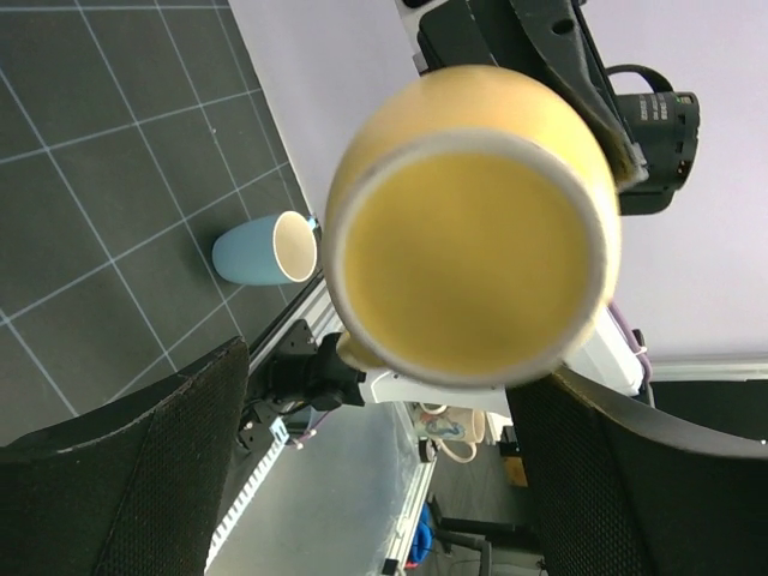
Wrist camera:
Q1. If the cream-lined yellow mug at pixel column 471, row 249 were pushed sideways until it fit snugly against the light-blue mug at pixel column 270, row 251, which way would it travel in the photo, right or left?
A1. Left.

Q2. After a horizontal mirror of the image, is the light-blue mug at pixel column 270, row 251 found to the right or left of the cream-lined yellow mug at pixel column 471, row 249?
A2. Right.

